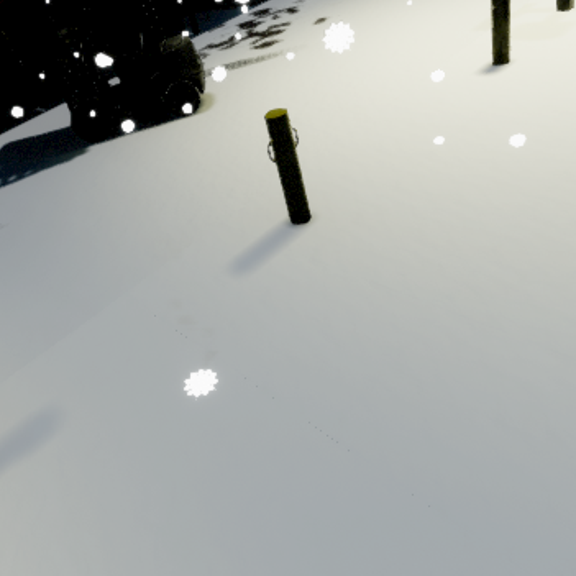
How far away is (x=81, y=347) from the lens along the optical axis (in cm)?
446

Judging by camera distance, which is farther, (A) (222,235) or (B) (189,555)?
(A) (222,235)

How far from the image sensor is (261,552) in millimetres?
2972

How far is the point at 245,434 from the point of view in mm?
3531

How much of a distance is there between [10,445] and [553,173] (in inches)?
201

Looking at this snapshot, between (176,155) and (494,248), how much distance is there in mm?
4892

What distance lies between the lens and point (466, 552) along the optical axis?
2848 mm

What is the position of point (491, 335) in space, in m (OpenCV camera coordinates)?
(1.30, 0.28, 3.80)

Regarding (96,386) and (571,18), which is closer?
(96,386)

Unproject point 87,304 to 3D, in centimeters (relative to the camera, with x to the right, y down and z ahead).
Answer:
(-207, 16, 518)

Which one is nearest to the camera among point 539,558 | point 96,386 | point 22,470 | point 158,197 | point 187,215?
point 539,558

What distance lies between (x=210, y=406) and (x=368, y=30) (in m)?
9.13

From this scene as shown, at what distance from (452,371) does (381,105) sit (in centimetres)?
485

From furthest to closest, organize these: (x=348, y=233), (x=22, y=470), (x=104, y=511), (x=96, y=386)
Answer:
1. (x=348, y=233)
2. (x=96, y=386)
3. (x=22, y=470)
4. (x=104, y=511)

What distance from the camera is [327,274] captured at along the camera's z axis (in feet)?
15.1

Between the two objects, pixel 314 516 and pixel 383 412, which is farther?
pixel 383 412

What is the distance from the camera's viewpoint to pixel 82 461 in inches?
140

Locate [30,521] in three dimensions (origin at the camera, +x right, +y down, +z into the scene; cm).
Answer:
(-165, 147, 330)

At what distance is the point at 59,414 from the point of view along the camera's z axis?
3919 mm

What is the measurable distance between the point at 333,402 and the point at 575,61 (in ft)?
18.7

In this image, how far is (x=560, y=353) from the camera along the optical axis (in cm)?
360

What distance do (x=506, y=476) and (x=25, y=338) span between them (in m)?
4.18

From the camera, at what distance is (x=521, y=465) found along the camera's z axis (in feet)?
10.3
